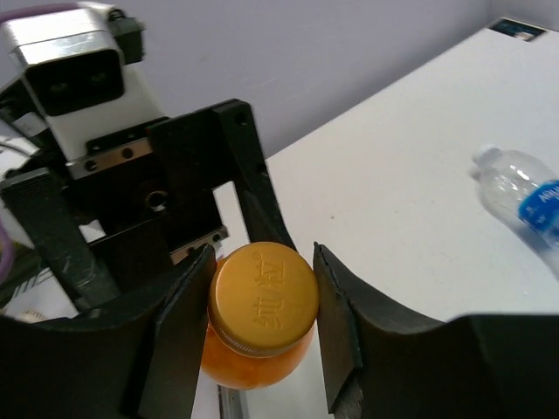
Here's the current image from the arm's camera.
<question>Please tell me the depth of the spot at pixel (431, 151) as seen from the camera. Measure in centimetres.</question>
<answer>55.2 centimetres</answer>
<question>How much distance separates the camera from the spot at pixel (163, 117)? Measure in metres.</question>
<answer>0.206 metres</answer>
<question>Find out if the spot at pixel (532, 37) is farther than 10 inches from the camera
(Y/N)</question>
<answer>Y</answer>
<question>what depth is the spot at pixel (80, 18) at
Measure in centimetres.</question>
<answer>15.4 centimetres</answer>
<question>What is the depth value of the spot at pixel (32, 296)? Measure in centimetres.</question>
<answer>72.6 centimetres</answer>
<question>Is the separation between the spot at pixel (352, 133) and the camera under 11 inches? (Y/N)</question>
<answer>N</answer>
